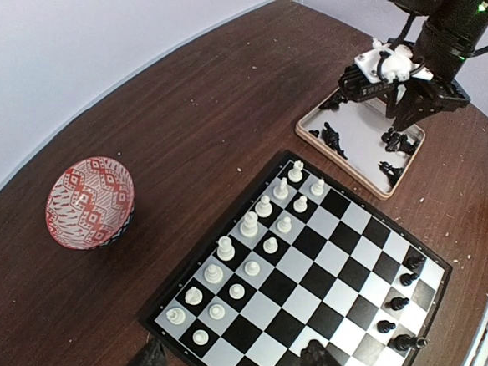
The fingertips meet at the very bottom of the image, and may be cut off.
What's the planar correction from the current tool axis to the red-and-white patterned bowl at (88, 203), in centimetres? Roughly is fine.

left by 19 and down by 5

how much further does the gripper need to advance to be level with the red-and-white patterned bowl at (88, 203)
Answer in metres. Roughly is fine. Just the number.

0.25

